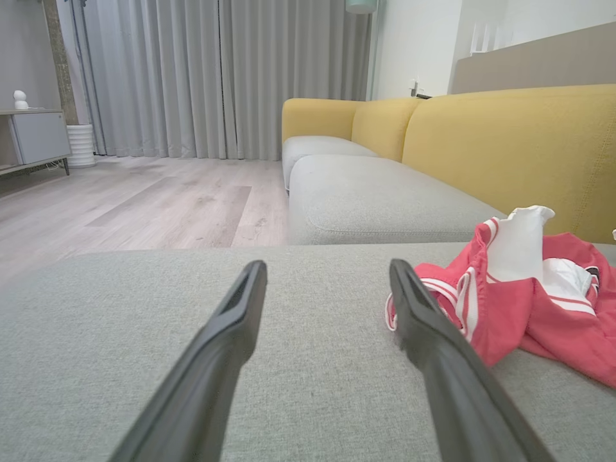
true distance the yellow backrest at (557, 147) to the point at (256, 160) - 3.19 m
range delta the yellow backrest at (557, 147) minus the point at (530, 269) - 0.43 m
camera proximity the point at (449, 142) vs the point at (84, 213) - the point at (449, 142)
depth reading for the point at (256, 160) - 3.63 m
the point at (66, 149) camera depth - 2.51 m
